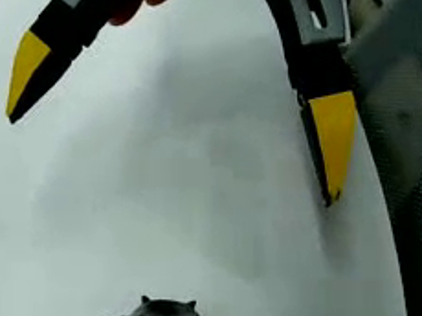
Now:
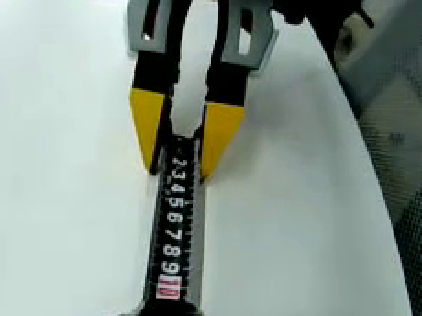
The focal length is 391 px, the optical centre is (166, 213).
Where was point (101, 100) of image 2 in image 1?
[101, 89]
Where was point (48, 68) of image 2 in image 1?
hidden
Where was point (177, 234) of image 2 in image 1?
moved
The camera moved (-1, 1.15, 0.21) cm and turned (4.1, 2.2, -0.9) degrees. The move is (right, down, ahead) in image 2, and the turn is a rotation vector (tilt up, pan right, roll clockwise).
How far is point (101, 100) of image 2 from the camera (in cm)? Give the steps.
Same point in image 1: (101, 89)
Lens distortion: too large to triangulate
Depth by eye ≈ 28.0 cm
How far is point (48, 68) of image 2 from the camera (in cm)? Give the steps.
Same point in image 1: hidden, so can't triangulate
Depth by eye ≈ 30.8 cm
